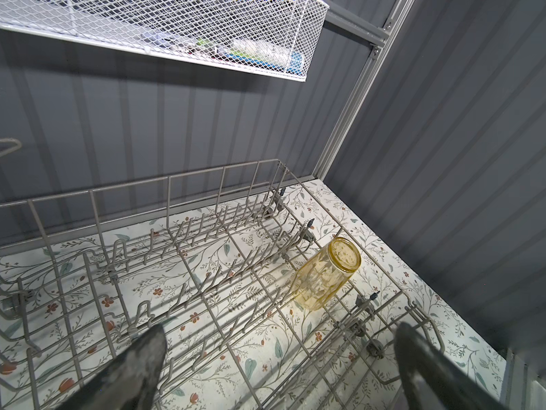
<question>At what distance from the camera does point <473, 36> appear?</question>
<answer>51.4 centimeters.</answer>
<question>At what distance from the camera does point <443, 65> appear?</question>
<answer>56.4 centimeters.</answer>
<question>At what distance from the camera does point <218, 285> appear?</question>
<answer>41.0 centimeters.</answer>
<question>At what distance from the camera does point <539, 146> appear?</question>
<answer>47.0 centimeters.</answer>
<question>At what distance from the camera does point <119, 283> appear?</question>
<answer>41.1 centimeters.</answer>
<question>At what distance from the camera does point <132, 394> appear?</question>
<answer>7.7 centimeters.</answer>
